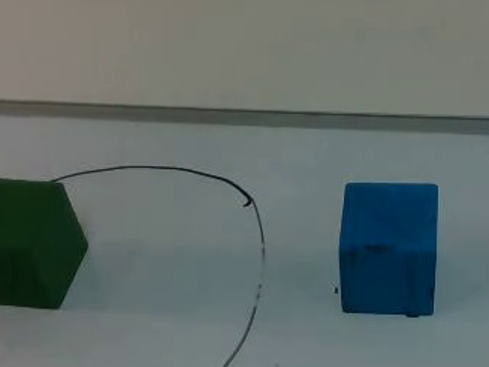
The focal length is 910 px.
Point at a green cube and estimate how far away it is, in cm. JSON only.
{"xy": [14, 243], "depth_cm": 45.8}
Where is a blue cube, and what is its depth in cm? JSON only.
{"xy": [389, 220], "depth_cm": 44.8}
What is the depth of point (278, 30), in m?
0.661
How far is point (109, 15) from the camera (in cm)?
68.9
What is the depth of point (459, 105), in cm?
58.9
